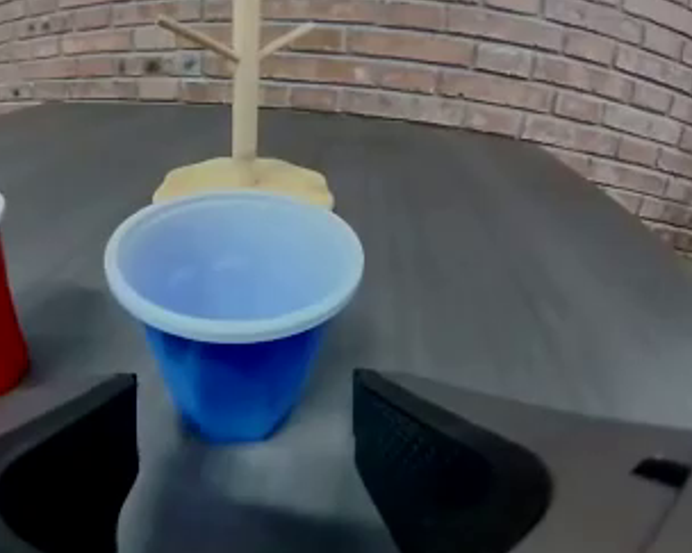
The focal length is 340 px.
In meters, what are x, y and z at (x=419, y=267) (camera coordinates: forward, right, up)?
(0.241, 0.050, 0.006)

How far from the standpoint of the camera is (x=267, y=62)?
59.5 cm

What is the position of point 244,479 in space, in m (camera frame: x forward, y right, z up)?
(0.113, -0.032, -0.073)

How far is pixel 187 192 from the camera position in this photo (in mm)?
254

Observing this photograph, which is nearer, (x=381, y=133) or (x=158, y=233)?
(x=158, y=233)

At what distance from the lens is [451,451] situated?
6.6cm

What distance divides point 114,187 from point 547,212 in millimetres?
444

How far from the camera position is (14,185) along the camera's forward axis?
239mm

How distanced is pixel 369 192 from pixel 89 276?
0.26 meters

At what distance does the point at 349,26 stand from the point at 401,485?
705mm

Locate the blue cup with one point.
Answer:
(235, 315)

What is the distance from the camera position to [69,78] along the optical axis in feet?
1.94

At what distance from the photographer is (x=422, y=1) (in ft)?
1.74

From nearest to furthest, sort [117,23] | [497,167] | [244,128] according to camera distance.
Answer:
[244,128]
[497,167]
[117,23]

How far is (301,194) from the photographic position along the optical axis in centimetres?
28.4

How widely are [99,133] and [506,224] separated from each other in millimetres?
564

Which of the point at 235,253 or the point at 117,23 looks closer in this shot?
the point at 235,253

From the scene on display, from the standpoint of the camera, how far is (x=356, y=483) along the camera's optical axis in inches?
4.79
